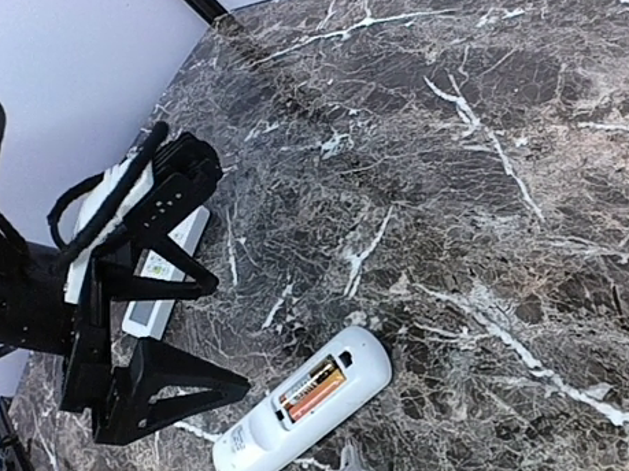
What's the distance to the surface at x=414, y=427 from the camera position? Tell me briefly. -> It's roughly 0.244 m from the lens.
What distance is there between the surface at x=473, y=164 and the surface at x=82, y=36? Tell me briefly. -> About 0.600 m apart.
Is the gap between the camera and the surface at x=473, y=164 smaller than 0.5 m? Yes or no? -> yes
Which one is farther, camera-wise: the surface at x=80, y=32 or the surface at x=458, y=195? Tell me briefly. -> the surface at x=80, y=32
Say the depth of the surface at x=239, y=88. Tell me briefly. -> The surface at x=239, y=88 sits about 0.537 m away.
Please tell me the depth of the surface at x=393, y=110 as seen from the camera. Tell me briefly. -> It's about 0.369 m away.
